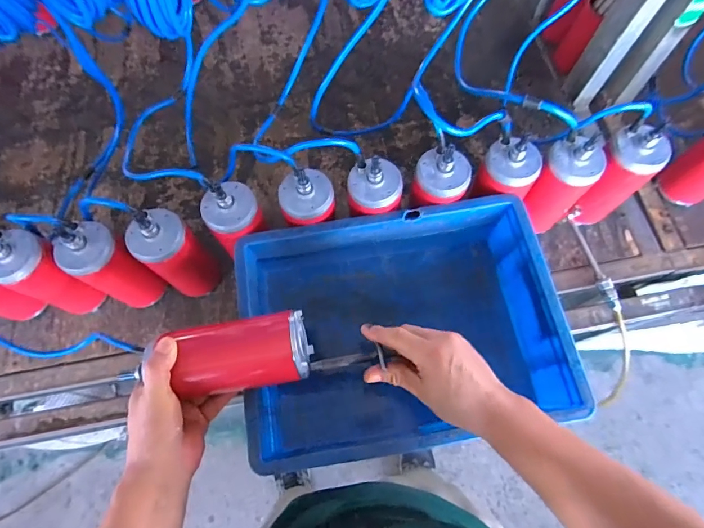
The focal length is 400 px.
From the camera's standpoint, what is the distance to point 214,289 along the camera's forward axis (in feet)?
2.232

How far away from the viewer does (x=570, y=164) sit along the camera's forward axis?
1.805 ft

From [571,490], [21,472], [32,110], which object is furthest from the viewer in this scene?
[21,472]

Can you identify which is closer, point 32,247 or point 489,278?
point 32,247

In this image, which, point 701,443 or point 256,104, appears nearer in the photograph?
point 256,104

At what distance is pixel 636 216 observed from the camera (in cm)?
69.9

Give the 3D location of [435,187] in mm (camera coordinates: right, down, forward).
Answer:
(112, -104, 544)

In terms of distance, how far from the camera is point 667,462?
4.167ft

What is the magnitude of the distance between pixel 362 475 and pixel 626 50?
1230 millimetres

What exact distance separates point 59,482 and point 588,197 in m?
1.646

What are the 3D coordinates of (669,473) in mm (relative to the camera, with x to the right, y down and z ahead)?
(984, 648, 1262)

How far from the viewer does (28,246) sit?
1.712ft

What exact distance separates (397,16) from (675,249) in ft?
2.351

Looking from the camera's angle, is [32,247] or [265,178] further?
[265,178]

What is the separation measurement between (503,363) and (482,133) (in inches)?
16.76

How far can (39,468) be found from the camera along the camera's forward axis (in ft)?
4.217

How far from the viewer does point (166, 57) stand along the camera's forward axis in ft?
2.834

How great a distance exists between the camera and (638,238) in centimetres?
69.2

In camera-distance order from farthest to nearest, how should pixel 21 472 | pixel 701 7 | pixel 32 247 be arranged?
pixel 21 472
pixel 701 7
pixel 32 247

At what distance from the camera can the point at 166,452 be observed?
1.276ft

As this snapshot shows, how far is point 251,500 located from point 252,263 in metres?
1.020

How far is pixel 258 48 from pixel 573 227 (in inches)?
28.03

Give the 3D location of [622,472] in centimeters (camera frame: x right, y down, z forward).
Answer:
(23.0, 17.8, 34.7)
